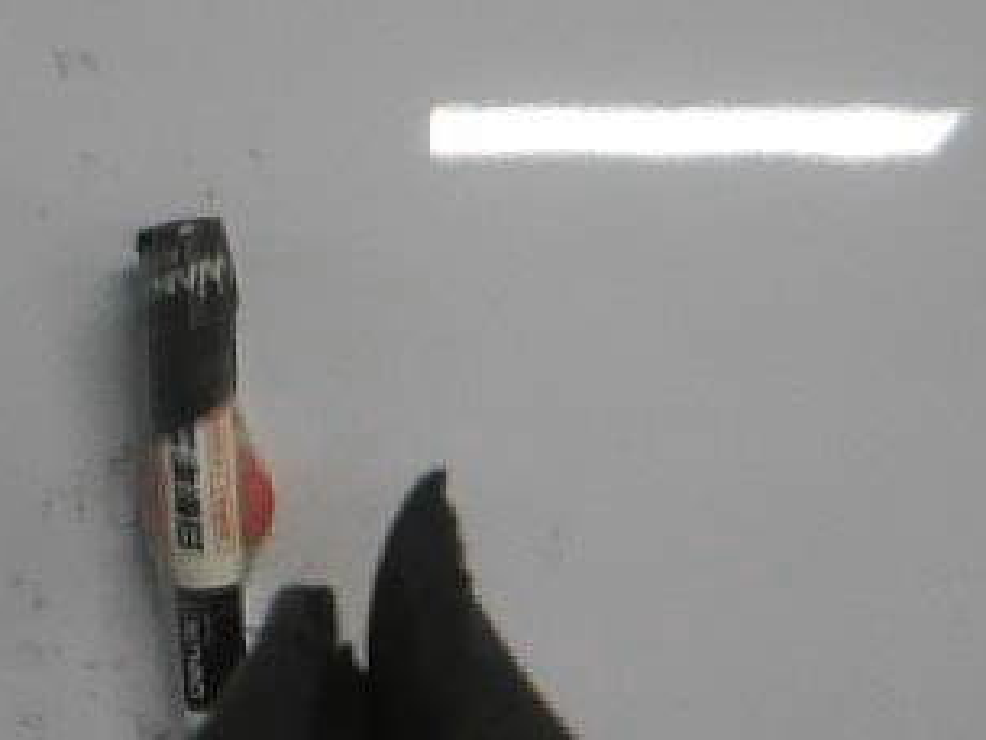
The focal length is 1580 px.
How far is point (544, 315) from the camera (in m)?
0.364
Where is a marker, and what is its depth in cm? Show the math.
Position in the image: (208, 489)
Opposite edges: (148, 465), (258, 462)
Size in pixels = √((258 - 148)² + (465 - 462)²) = 110 px
Physical size ≈ 2.4 cm
Distance = focal length · physical size / size in pixels = 1580 · 2.4 / 110 = 34.5 cm
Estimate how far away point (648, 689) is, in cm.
37.5
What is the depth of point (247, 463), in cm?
34.9
